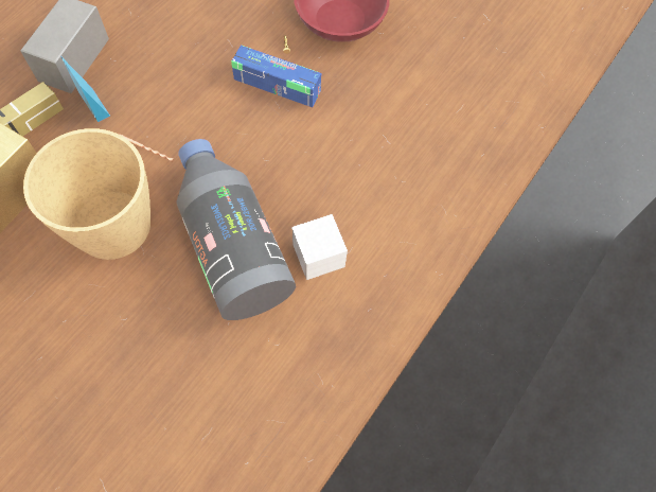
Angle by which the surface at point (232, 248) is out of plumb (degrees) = 81°
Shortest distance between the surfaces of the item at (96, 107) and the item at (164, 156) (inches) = 1.0 in
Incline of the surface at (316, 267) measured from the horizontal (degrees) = 90°
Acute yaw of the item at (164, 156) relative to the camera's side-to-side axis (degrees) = 26°
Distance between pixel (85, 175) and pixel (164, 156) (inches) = 3.1 in
